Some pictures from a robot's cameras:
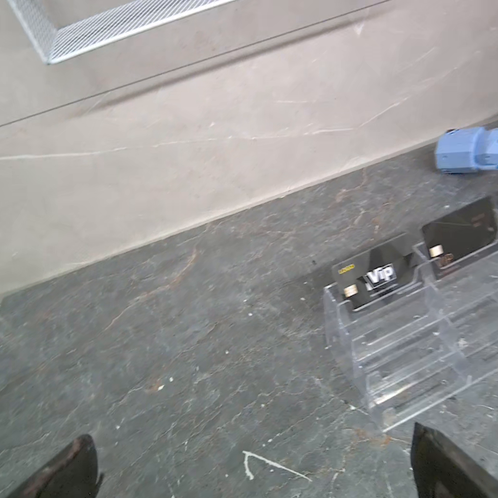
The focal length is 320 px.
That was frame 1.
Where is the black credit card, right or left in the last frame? right
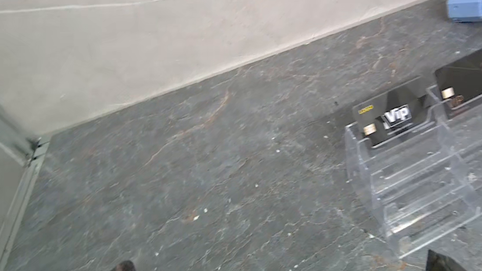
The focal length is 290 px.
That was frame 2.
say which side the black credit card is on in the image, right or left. right
